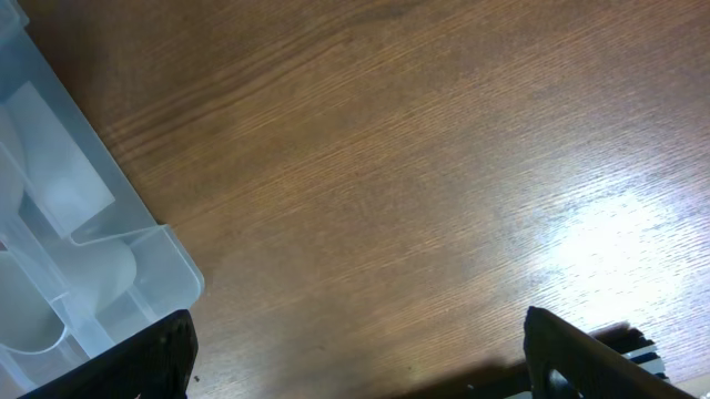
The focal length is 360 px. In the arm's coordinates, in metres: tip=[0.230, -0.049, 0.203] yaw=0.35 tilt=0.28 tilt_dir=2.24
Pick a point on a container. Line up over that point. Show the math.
Container: pixel (100, 273)
Where the gripper would land: (375, 200)
Gap right in the image ≈ -0.210 m
Gap up in the image ≈ -0.053 m
Image right, in the arm's axes = (cos(yaw), sin(yaw)) = (cos(0.35), sin(0.35)) = (0.939, 0.343)
Image up, in the arm's axes = (-sin(yaw), cos(yaw)) = (-0.343, 0.939)
Move = gap right × image right + gap up × image up = -0.210 × (0.939, 0.343) + (-0.053) × (-0.343, 0.939) = (-0.179, -0.122) m
Target = tip + move = (0.230, -0.049) + (-0.179, -0.122) = (0.051, -0.171) m
Length of the move = √((-0.179)² + (-0.122)²) = 0.217 m
Already lined up (within 0.02 m)? 0.217 ≥ 0.02, so no
